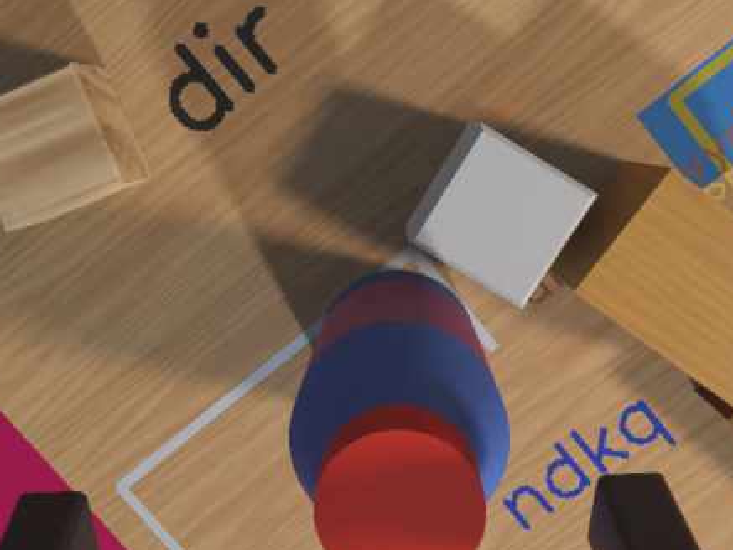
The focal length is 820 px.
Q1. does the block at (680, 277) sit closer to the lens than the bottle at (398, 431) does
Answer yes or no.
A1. no

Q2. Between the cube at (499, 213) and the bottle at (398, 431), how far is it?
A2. About 83 millimeters.

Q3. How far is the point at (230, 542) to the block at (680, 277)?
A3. I'd say 158 millimeters.

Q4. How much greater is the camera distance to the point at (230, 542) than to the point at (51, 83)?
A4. 52 millimeters more distance.

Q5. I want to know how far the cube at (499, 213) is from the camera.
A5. Around 206 millimeters.

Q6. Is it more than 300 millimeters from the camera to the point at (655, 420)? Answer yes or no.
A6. no

